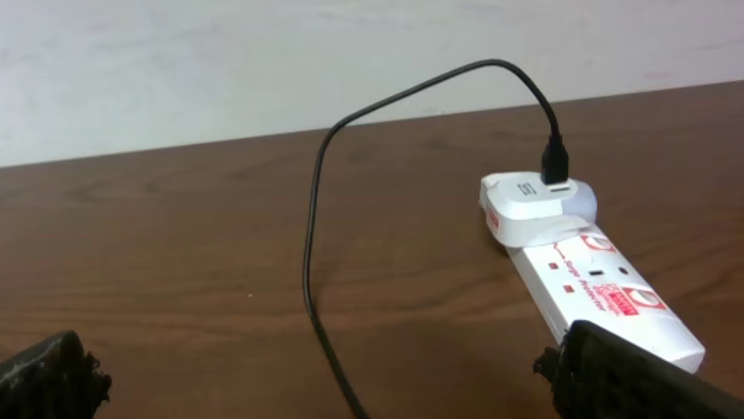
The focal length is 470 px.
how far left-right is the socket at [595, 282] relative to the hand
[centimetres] 17.6 centimetres to the right
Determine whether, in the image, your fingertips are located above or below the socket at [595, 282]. below
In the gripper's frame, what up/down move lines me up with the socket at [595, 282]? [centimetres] 9.9 centimetres down
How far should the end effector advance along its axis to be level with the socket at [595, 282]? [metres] approx. 0.176 metres
